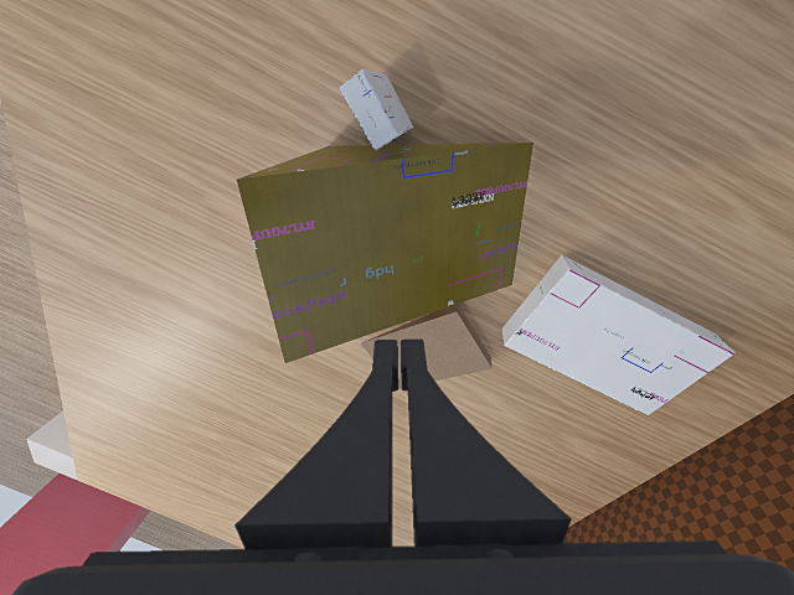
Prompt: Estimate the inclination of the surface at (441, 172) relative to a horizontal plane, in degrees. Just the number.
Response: 39

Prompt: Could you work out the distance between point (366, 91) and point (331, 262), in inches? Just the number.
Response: 4.0

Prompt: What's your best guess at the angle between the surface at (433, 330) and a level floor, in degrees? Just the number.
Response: 8

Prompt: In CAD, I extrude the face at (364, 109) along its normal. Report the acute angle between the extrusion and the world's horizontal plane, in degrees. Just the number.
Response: 90

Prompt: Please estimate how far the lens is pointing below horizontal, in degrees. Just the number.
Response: 58

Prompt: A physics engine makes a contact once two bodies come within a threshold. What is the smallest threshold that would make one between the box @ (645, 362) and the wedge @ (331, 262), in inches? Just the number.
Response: 0.7

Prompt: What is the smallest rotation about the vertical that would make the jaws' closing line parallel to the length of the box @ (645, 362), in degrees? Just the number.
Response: 25

